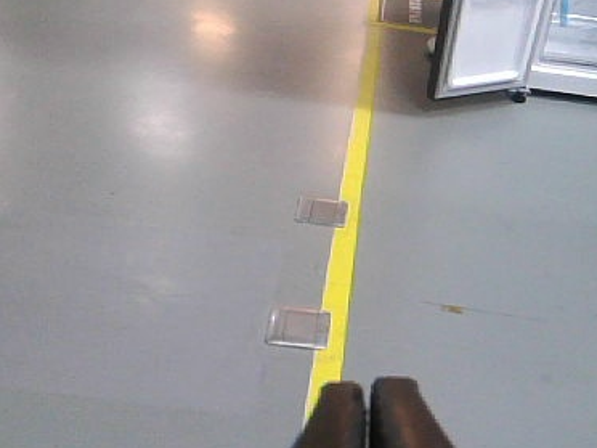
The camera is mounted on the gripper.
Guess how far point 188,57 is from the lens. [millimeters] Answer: About 2682 millimeters.
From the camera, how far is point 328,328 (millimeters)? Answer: About 1535 millimeters.
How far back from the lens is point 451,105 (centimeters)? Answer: About 252.1 centimeters.
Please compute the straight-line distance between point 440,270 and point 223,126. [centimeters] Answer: About 84.0 centimeters.
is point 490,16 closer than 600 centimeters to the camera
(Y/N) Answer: Y.
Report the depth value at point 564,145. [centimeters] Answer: About 233.3 centimeters.
